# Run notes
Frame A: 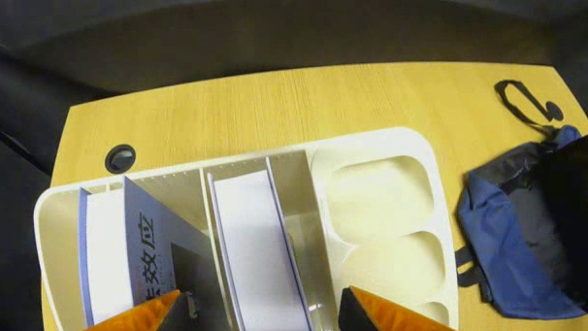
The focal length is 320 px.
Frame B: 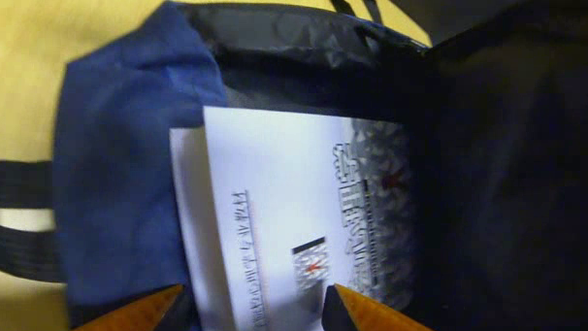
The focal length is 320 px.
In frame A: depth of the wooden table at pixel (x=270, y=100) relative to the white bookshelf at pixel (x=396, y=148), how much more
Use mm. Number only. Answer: 245
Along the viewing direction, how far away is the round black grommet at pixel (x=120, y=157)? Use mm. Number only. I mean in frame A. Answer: 404
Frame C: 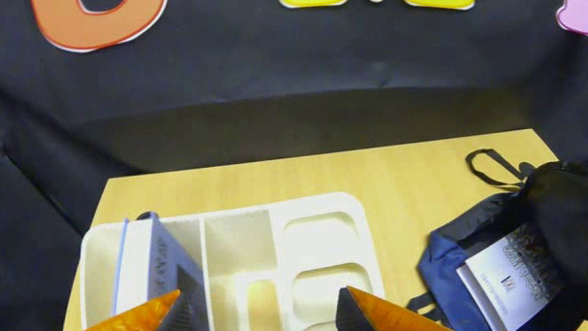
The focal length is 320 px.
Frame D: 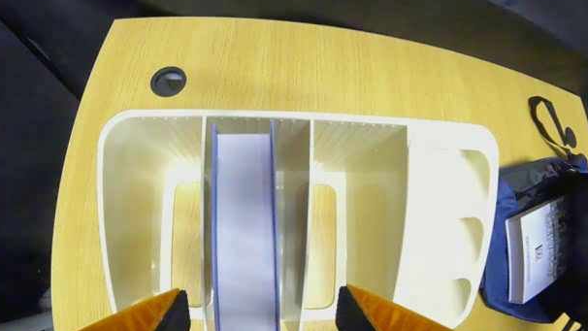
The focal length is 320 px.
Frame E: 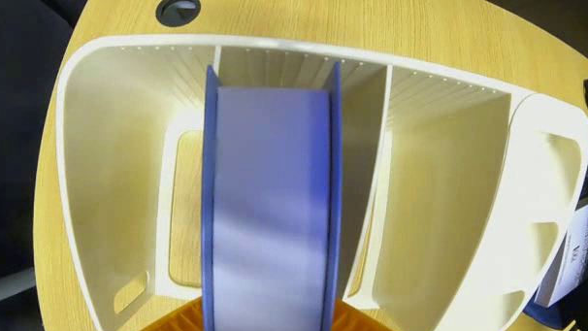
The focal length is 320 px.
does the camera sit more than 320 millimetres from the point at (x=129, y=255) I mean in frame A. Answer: Nope.
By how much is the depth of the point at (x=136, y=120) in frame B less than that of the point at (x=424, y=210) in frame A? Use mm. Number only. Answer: 81
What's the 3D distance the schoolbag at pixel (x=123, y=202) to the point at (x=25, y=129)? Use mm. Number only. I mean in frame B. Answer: 67
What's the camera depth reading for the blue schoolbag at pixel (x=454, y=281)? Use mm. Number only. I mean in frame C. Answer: 386
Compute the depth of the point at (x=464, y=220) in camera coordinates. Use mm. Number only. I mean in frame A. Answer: 352
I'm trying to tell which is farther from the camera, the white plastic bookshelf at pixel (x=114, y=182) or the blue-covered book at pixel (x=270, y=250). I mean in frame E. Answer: white plastic bookshelf
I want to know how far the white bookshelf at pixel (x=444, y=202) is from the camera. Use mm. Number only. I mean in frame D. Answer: 230
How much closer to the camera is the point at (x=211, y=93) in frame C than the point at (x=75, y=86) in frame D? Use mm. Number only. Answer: 85
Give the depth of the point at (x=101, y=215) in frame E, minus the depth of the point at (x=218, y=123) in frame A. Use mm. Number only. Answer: -266
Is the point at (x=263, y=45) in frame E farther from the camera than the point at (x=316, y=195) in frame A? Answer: Nope.
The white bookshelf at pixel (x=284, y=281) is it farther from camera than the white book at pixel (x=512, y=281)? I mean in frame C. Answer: Nope.
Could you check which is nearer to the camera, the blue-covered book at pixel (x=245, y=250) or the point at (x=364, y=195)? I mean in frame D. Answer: blue-covered book at pixel (x=245, y=250)
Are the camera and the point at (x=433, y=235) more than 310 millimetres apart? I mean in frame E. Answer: Nope.
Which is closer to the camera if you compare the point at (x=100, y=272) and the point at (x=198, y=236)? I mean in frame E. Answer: point at (x=100, y=272)
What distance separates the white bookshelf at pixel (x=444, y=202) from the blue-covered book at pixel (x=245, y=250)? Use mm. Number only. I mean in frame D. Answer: 173
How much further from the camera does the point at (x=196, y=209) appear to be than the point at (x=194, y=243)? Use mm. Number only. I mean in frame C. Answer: 197
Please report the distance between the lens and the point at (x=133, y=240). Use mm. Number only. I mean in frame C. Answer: 239
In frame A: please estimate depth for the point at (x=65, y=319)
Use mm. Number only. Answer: 173
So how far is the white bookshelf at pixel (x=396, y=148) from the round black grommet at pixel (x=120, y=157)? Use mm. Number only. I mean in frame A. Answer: 380
